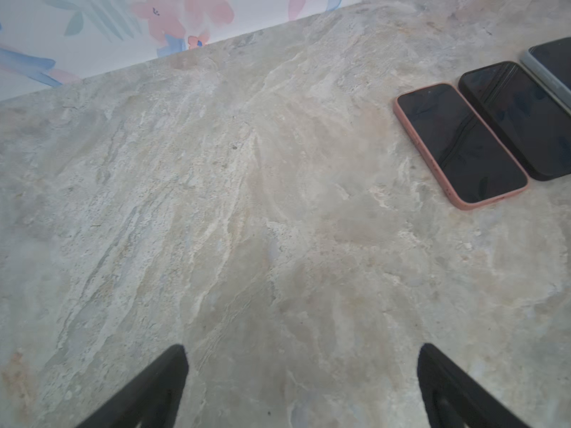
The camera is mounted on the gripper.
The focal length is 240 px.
Give the two-axis move, ignoring depth, that centers the gripper on the pink case at pixel (462, 146). Use mm. Answer in a sentence.
=> Slide 171 mm to the right and 40 mm up.
How far in front of the tool tip does the pink case at pixel (462, 146) sit along the gripper's pointing direction, ignoring sideways offset (mm)? Tell me briefly.
=> Still 190 mm.
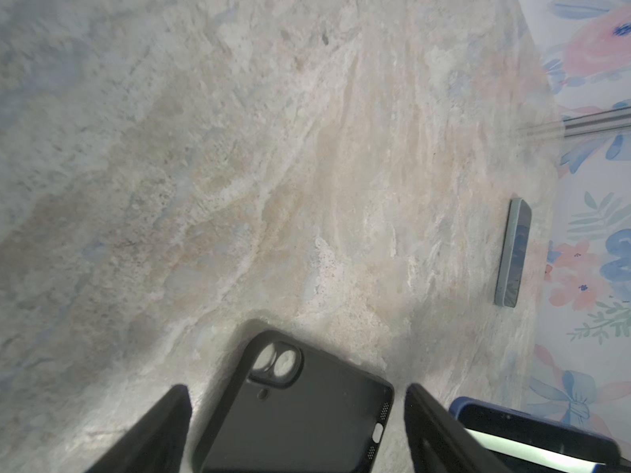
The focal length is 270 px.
Give the two-axis move, ignoring depth, that centers the gripper on the case at pixel (294, 417). Use mm. Answer in a sentence.
=> Slide 0 mm to the right and 72 mm down.
How far in front of the tool tip does the case at pixel (294, 417) sit along the gripper's pointing direction, ignoring sideways offset (mm)? Tell me briefly.
=> Still 40 mm.
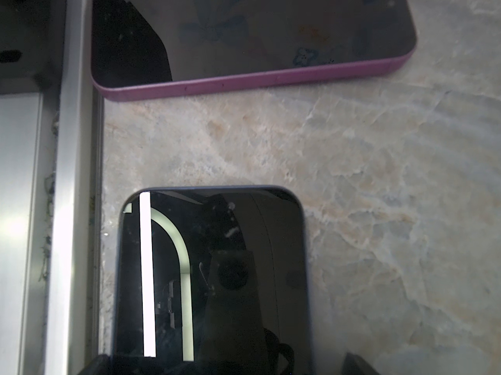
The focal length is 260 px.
Give the two-axis move, ignoring depth, that centers the gripper on the black phone at pixel (210, 270). Use mm. Answer in a sentence.
=> Slide 6 mm to the left and 28 mm up.
How far in front of the tool tip does the black phone at pixel (210, 270) sit along the gripper's pointing direction, ignoring sideways offset (mm)? Tell me briefly.
=> Still 19 mm.
